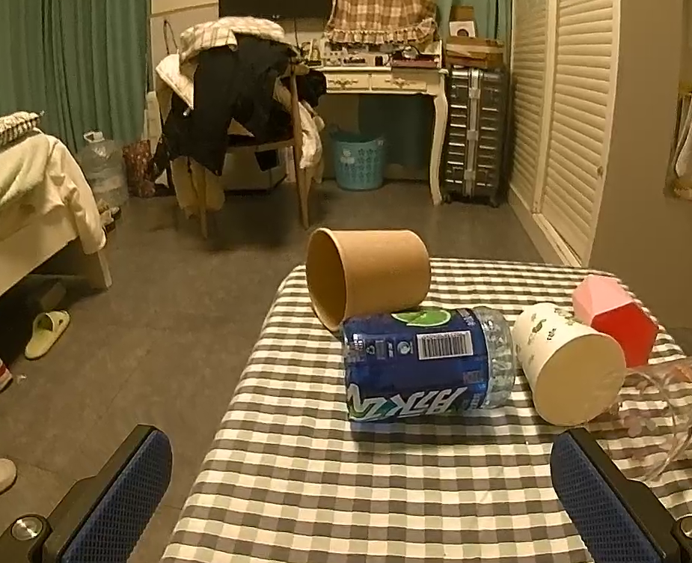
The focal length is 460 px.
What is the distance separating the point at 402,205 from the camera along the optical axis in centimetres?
237.5

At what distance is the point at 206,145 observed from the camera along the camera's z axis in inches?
64.98

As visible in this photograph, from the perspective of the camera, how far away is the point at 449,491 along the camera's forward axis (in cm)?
24.6

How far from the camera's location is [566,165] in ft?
5.12

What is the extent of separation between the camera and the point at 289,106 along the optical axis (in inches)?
70.76

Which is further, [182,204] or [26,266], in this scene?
[182,204]

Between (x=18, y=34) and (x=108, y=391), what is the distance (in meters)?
2.99

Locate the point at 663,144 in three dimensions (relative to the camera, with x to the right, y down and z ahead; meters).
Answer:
(0.884, -0.395, 1.025)

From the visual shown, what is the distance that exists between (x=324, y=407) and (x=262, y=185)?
2269 millimetres

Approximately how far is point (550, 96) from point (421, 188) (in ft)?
3.41

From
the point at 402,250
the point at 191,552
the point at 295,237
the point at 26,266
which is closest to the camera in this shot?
the point at 191,552

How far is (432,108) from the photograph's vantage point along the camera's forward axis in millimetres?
2393

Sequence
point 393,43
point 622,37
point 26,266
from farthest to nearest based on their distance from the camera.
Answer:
point 393,43, point 26,266, point 622,37

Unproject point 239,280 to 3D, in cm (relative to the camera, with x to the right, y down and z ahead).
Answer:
(-38.6, -0.5, 163.6)

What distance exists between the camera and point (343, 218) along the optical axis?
2198mm

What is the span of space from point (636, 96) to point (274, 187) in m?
1.95

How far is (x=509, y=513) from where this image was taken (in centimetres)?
22.7

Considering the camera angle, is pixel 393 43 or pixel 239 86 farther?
pixel 393 43

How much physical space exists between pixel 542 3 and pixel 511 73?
26.01 inches

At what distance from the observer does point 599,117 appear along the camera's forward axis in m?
1.20

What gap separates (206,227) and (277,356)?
1734 millimetres

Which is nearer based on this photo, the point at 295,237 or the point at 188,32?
the point at 188,32

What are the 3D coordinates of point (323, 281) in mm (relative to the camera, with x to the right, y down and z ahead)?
(-21, 0, 433)
